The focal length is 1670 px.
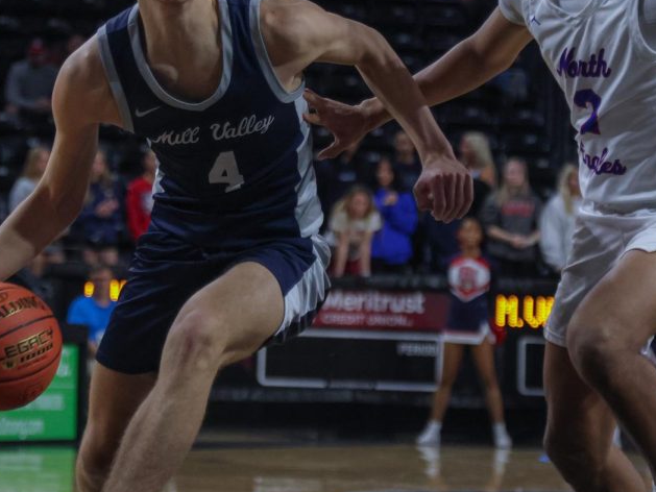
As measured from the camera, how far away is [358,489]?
8.90m

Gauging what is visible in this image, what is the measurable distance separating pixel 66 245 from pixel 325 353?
2.44m

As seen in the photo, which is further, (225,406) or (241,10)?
(225,406)

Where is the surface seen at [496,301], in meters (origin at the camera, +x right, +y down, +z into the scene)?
(1.43, 0.47, 14.19)

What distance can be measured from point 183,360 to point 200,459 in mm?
7226

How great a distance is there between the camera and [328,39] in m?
4.65

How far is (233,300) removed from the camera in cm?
431

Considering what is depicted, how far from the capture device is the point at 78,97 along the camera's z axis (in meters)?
4.59

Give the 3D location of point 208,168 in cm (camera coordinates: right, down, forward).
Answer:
(-33, -21, 462)

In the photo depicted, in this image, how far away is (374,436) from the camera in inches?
585

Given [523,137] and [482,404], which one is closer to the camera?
[482,404]

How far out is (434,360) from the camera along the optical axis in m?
14.3

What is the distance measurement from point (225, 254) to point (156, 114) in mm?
428

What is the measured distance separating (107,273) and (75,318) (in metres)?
0.43

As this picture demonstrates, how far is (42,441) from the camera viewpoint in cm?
1254

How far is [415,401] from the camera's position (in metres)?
14.4

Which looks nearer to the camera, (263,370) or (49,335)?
(49,335)

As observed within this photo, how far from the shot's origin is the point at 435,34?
1922cm

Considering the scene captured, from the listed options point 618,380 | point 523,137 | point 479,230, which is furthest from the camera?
point 523,137

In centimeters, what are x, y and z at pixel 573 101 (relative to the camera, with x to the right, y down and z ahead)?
(69, -40, 466)

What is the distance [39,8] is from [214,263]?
14.4 meters

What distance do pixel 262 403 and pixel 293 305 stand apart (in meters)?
10.5

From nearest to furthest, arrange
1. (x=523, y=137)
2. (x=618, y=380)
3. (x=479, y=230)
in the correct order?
(x=618, y=380)
(x=479, y=230)
(x=523, y=137)
